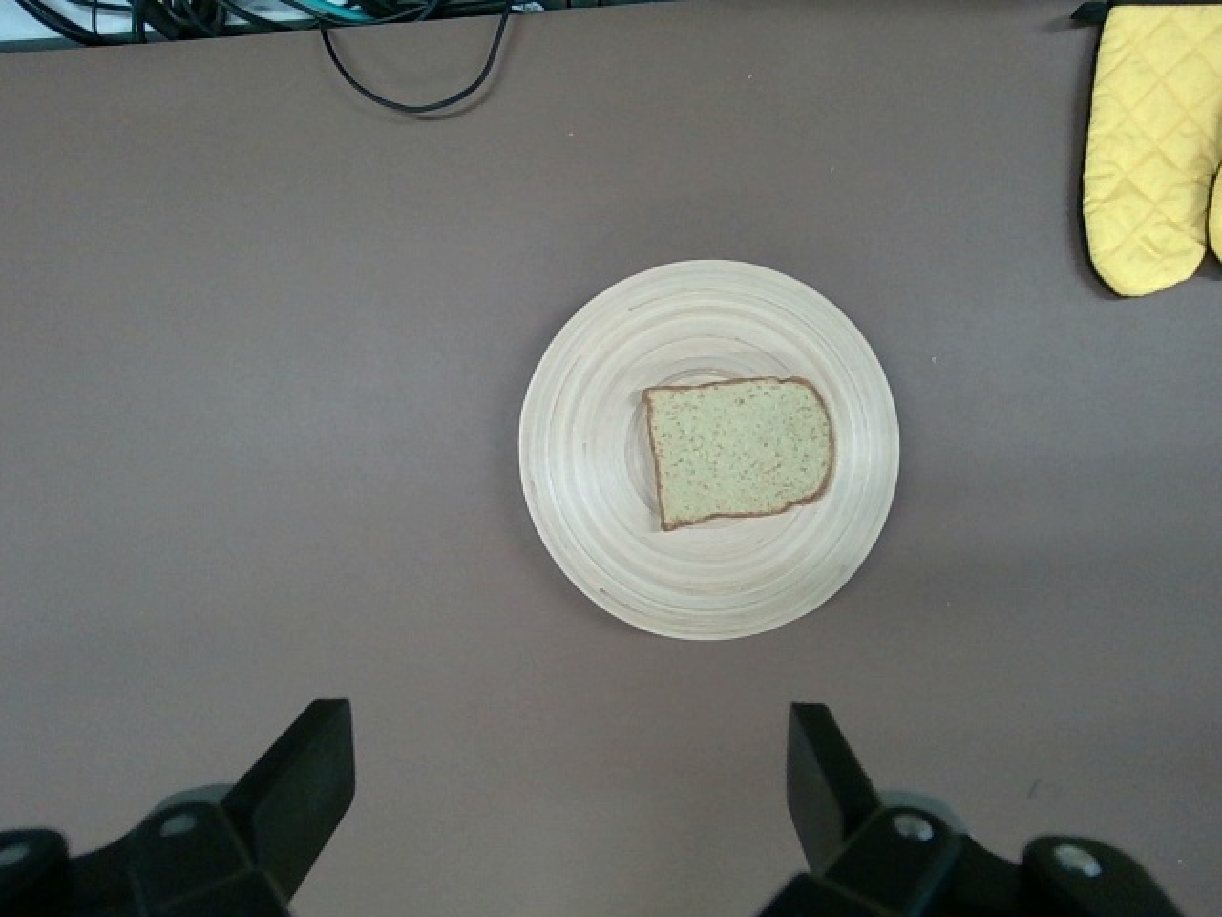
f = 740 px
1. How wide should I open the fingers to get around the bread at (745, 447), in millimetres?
~145 mm.
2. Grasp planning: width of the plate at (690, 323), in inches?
~12.0 in.
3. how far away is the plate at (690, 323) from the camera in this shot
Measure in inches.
~23.8 in.
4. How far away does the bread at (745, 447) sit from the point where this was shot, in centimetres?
~59.9 cm.
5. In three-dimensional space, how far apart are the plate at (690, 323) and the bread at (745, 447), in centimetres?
~11.1 cm.
